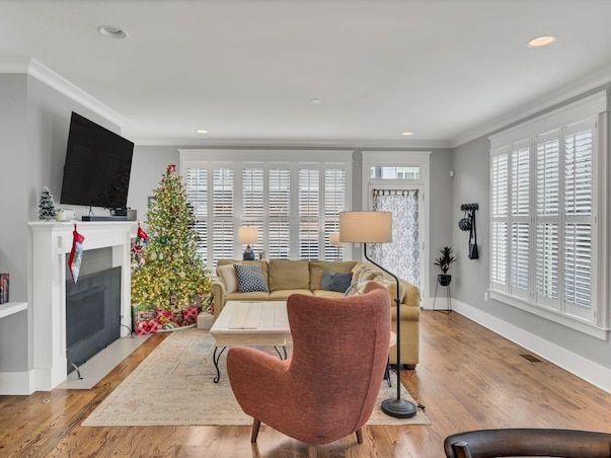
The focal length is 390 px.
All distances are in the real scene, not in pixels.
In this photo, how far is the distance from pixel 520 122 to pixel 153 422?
195 inches

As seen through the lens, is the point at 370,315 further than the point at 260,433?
No

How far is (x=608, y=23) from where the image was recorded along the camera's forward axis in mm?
2598

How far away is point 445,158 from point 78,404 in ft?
19.9

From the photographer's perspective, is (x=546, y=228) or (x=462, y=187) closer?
(x=546, y=228)

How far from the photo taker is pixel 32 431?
107 inches

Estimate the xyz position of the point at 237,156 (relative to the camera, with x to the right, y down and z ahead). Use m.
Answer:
(-1.12, -1.20, 6.51)

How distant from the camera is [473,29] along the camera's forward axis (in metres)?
2.68

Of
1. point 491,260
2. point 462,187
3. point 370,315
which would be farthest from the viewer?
point 462,187

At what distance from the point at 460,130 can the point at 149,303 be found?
16.6 feet

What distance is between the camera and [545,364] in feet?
13.3

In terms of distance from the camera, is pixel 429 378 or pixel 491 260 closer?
pixel 429 378

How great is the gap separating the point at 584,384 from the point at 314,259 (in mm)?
3900

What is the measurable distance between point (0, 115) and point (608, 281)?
17.7 ft

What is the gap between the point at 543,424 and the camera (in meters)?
2.79

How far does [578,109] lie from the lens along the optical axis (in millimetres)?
3767

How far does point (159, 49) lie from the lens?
3.00m

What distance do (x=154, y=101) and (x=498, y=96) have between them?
3.72m

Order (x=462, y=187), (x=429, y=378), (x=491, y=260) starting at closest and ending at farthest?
(x=429, y=378) → (x=491, y=260) → (x=462, y=187)

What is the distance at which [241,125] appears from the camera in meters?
5.44

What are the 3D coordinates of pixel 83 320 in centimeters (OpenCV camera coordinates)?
(-231, 95, 411)

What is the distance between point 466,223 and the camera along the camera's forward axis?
5.96 metres

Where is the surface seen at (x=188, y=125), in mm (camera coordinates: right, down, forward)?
(-1612, -1436, 5459)
